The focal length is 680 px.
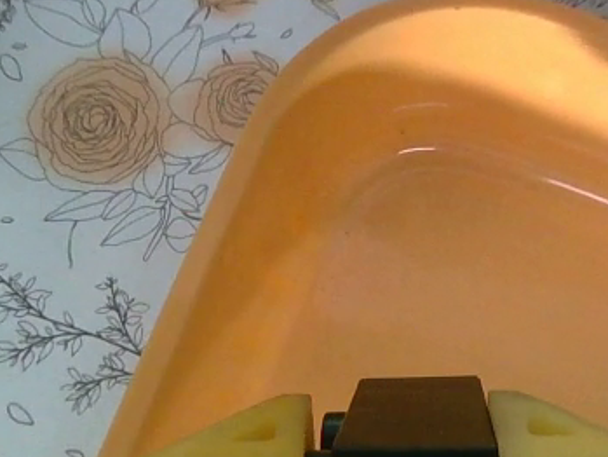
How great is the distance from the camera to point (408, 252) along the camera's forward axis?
18.6 cm

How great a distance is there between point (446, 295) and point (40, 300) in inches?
4.32

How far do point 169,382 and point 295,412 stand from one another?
4.6cm

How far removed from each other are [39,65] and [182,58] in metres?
0.041

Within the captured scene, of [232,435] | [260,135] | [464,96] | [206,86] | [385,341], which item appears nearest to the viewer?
[232,435]

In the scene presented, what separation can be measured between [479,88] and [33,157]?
12.7cm

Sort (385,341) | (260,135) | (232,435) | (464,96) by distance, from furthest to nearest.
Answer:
(385,341)
(464,96)
(260,135)
(232,435)

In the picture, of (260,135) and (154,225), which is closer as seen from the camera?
(260,135)

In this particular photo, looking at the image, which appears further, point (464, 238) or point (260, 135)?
point (464, 238)

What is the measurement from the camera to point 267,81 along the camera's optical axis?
0.202m

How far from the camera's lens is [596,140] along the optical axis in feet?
0.537

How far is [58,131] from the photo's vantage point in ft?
0.665

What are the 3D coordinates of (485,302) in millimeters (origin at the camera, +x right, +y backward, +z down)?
(50, -183, 20)

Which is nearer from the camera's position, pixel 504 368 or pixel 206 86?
pixel 504 368

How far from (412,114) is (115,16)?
98 mm

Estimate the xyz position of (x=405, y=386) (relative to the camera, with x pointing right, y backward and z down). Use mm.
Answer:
(15, -100, 23)

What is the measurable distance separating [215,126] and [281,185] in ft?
0.197

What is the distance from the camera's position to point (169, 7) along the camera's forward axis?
0.208 m

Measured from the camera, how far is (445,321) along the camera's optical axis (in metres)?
0.183

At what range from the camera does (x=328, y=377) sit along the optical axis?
0.597 feet

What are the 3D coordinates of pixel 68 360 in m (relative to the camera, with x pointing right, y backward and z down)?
(-0.061, -0.191, 0.034)

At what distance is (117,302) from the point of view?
19.3 cm

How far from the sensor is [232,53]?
205 millimetres
